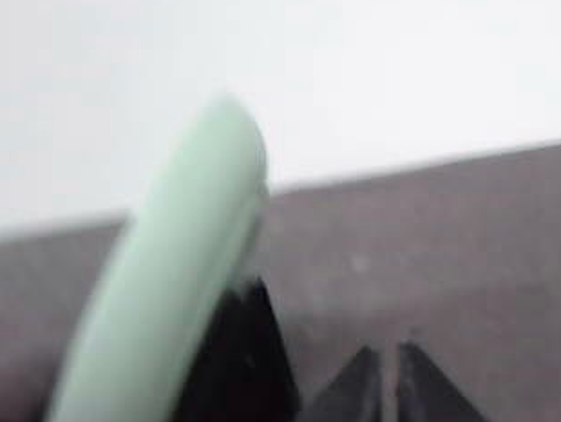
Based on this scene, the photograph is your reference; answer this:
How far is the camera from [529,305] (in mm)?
465

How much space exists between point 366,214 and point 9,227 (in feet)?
1.255

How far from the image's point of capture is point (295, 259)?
612mm

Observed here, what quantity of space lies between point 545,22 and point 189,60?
12.38 inches

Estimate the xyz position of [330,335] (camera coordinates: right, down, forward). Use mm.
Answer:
(30, 75, 495)

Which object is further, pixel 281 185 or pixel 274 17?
pixel 281 185

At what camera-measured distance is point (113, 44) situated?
0.753 m

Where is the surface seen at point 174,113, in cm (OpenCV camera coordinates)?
(-9.6, -9.0, 76.6)

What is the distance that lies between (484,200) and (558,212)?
7.0cm

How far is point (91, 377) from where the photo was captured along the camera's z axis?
265 millimetres

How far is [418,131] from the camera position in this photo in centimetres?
72.4

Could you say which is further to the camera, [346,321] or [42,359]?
[42,359]

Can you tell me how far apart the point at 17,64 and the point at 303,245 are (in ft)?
1.099

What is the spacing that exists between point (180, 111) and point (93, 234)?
0.137 meters

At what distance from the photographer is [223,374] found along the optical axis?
334mm

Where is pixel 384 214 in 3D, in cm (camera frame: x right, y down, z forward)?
(8.3, 0.3, 65.0)

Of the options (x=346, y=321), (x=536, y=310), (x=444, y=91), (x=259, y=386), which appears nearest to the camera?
(x=259, y=386)

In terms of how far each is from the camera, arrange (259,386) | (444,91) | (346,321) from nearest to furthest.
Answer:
(259,386) → (346,321) → (444,91)

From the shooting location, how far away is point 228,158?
305 millimetres

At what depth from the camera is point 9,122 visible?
806mm

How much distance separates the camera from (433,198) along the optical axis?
651 mm

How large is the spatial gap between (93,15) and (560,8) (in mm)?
407

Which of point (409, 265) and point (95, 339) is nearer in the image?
point (95, 339)
